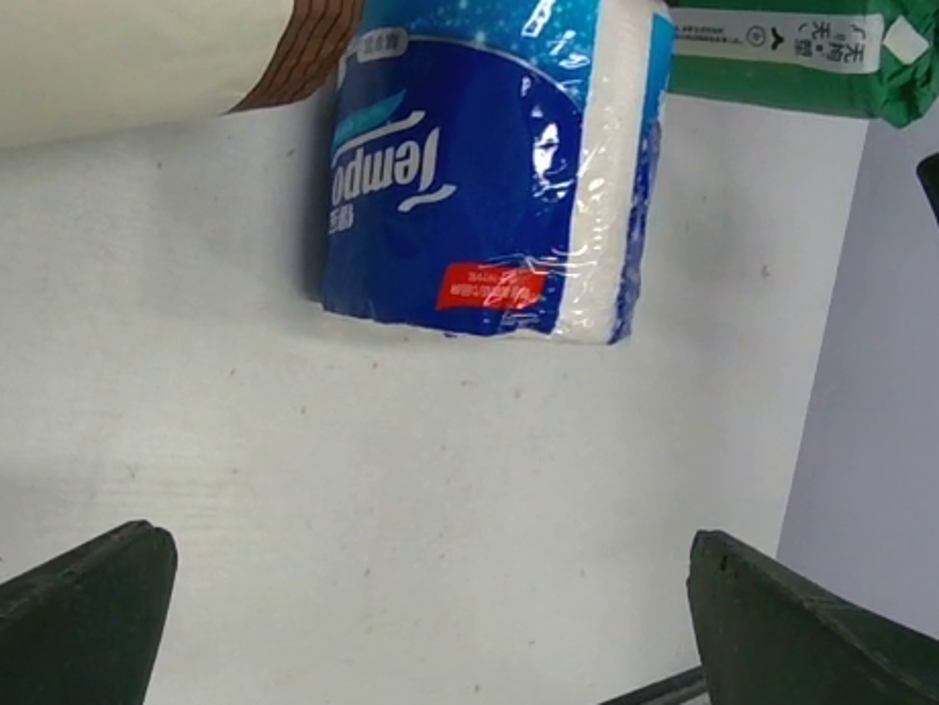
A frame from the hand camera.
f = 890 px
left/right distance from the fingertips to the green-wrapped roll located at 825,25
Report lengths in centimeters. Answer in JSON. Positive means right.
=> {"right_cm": 13.8}
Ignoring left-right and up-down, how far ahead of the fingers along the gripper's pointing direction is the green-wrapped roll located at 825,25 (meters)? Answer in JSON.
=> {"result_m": 0.243}
